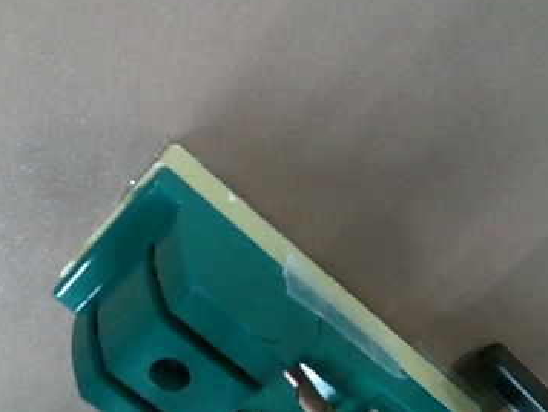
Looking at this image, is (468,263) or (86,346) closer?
(86,346)

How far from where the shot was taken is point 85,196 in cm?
16.0

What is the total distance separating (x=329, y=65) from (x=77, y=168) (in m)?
0.071

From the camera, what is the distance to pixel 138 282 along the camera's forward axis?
126 millimetres

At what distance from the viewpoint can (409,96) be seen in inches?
5.76

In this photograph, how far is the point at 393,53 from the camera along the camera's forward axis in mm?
143

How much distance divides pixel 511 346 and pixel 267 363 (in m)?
0.085

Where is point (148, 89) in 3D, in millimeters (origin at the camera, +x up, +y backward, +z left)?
(29, -149, 31)

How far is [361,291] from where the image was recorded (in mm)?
165

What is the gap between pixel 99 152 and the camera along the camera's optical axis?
155 millimetres

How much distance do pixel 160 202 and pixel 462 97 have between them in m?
0.077

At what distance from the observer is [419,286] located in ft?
0.539

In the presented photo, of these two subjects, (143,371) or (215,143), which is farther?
(215,143)

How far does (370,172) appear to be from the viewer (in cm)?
15.3

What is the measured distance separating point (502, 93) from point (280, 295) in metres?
0.073

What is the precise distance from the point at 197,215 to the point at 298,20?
5.2 centimetres

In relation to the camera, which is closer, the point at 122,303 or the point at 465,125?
the point at 122,303

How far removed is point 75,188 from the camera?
159 millimetres

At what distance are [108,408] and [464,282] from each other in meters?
0.098

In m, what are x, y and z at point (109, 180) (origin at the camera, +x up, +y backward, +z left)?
(0.007, -0.158, 0.044)

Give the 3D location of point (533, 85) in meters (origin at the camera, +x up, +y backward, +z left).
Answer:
(0.029, -0.144, -0.062)
